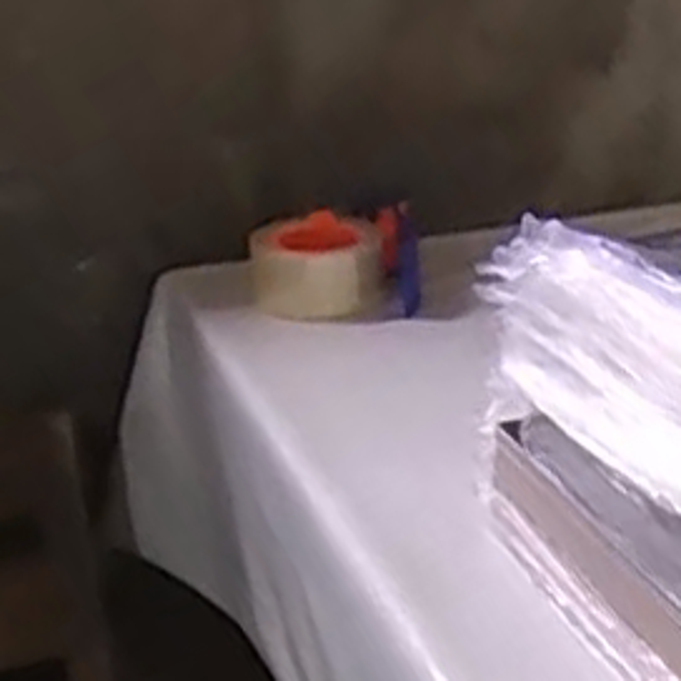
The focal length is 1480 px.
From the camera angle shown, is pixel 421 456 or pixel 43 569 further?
pixel 43 569

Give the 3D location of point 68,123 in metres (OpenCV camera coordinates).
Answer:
(-0.206, -0.164, 1.151)

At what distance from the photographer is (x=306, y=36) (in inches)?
48.73

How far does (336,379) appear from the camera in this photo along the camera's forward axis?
3.555 feet

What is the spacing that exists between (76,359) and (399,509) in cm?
46.7

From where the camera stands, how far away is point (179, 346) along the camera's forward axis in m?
1.144

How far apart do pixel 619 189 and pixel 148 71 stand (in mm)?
491

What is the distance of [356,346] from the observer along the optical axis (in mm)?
1090

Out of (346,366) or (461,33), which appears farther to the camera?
(461,33)

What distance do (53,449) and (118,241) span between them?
0.179m

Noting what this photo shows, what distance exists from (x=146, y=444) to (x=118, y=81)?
28.7 cm

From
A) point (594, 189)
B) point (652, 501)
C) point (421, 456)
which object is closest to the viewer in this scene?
point (652, 501)

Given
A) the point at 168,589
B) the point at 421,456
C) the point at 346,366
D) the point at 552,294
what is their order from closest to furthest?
1. the point at 552,294
2. the point at 421,456
3. the point at 346,366
4. the point at 168,589

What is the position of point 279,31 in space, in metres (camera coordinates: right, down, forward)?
(-0.049, -0.249, 1.214)

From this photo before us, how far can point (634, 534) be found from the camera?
2.193ft

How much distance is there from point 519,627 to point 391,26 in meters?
0.657

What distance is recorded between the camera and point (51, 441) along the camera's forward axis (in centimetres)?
122.3

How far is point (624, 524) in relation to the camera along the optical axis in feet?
2.230

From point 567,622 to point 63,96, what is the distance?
598mm

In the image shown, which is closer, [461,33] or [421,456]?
[421,456]

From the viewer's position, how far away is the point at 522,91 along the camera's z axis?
1340 millimetres

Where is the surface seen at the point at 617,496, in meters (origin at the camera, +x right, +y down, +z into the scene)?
(0.133, 0.075, 0.704)

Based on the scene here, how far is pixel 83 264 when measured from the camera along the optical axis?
1.236 metres
